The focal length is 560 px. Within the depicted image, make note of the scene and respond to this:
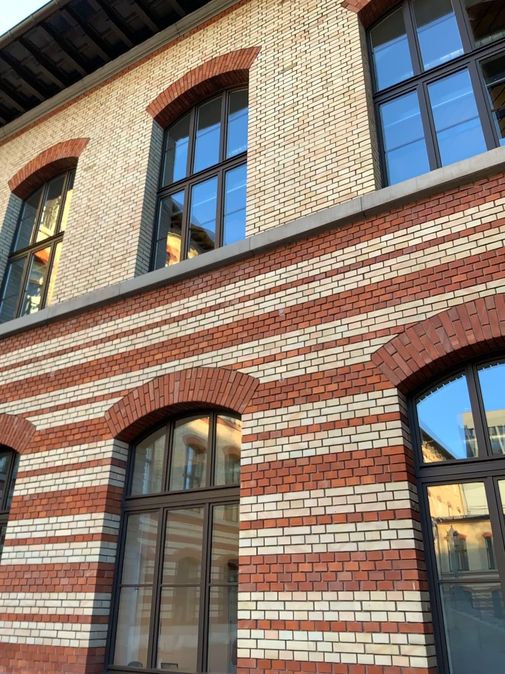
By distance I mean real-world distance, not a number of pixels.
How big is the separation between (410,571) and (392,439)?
993 millimetres

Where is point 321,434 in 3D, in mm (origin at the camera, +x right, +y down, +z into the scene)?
(608, 914, 4938)

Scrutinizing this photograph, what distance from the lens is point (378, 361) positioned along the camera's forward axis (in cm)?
492

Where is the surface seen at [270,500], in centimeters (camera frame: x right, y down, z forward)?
(17, 150, 498)

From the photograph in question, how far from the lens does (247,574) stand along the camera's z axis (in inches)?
193

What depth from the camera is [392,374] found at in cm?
484

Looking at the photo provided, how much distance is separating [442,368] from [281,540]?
1.99m

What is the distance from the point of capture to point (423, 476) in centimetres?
460

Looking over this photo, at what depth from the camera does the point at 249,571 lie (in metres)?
4.88

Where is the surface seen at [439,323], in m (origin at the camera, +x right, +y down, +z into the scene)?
(1.61, -0.05, 4.82)

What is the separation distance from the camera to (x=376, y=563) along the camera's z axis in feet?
14.0

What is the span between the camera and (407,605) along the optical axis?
407 centimetres

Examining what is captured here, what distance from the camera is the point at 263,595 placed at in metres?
4.71

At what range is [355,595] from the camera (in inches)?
167
